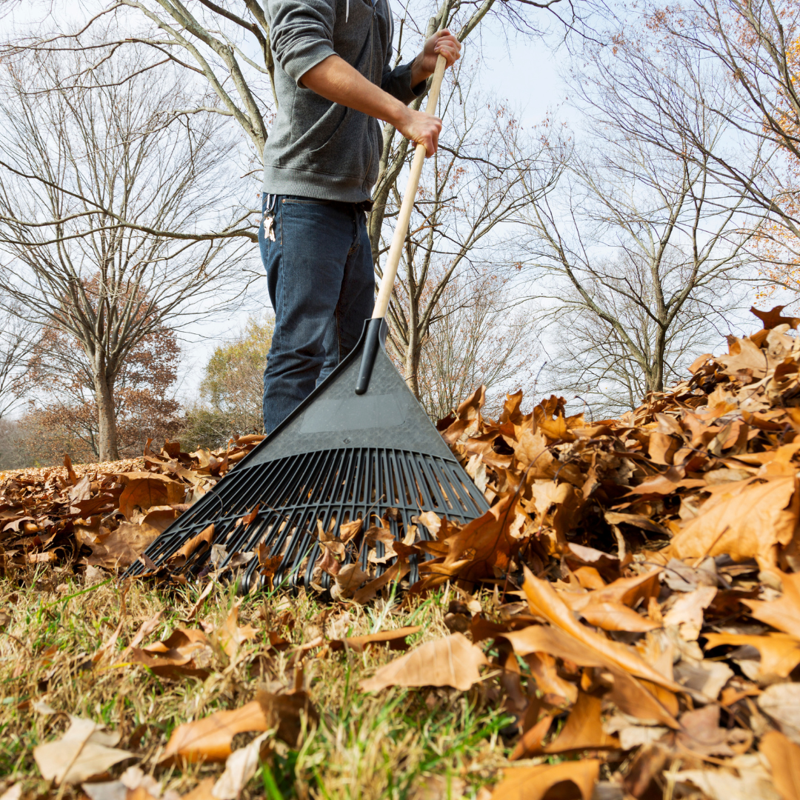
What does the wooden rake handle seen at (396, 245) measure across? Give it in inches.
roughly 1.1 in
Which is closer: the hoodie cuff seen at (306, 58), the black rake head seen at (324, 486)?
the black rake head
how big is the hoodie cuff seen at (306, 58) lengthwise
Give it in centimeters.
roughly 11.5 cm
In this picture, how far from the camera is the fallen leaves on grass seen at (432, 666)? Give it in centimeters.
roughly 77.9 cm
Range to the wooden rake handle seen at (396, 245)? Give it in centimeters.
roughly 158.9 cm
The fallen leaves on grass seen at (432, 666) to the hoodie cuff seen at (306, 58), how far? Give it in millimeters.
roughly 1321 mm
